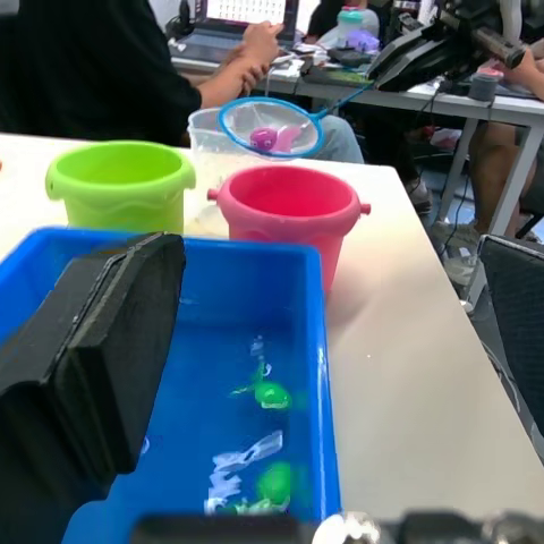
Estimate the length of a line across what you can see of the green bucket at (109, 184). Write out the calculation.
Real span ≈ 10.7 cm
Endpoints: (46, 180), (184, 190)
Span in the image = √((184 − 46)² + (190 − 180)²) = 138 px
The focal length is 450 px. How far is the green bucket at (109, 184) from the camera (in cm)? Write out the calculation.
Distance = focal length × real span / span in the image = 450 × 10.7 / 138 = 34.9 cm
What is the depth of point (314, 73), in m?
1.176
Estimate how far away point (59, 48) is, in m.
0.817
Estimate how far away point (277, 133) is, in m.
0.406
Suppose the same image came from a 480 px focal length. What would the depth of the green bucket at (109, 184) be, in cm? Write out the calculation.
Distance = focal length × real span / span in the image = 480 × 10.7 / 138 = 37.2 cm
